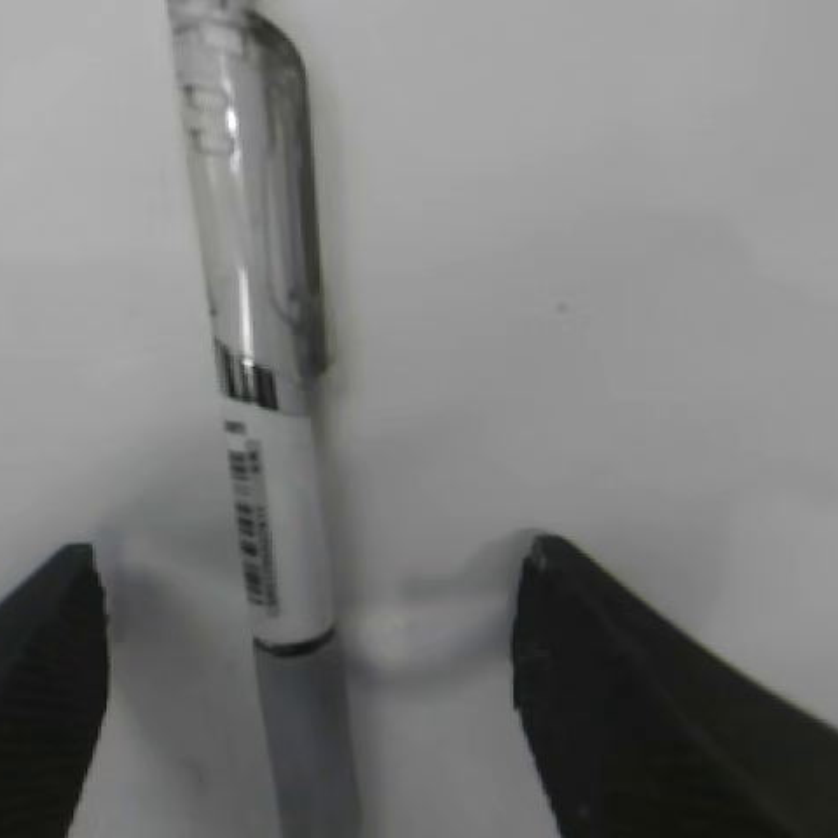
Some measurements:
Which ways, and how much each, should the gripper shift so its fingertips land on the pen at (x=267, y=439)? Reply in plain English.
Estimate: 0.2 in to the left, 0.8 in up and 0.1 in back.
